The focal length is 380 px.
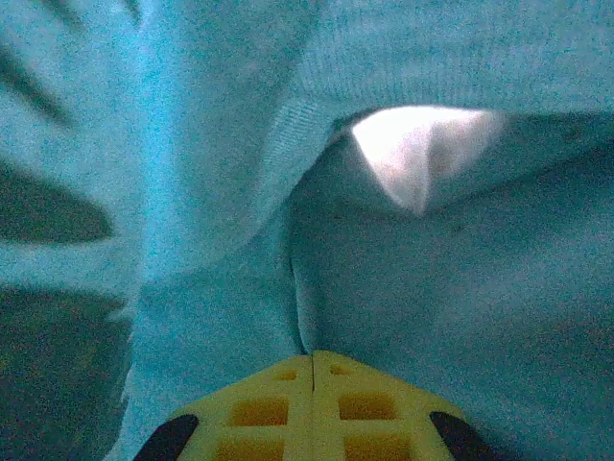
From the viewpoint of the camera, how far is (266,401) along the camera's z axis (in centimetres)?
7.2

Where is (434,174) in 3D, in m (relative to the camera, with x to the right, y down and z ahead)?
(0.036, -0.016, 0.106)

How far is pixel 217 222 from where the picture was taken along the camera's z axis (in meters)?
0.115

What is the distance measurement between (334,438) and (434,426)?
1.6cm

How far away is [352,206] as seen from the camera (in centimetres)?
11.5

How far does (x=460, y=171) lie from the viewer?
104mm

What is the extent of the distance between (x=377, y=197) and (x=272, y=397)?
0.211 ft

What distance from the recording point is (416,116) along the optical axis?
10.6cm

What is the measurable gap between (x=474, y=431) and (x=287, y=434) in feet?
0.096

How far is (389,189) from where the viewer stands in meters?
0.111

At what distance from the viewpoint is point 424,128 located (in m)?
0.106

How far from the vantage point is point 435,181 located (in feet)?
0.349

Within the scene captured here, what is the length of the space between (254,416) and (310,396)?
0.012 meters

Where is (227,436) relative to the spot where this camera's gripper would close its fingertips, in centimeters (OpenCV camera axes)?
(-1.4, -0.3, -3.4)

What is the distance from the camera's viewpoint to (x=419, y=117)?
4.16 inches

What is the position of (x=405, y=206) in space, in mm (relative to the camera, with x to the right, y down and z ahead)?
(28, -7, 110)

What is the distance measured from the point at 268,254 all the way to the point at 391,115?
0.055m

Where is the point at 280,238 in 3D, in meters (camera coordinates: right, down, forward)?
(-0.009, 0.002, 0.117)
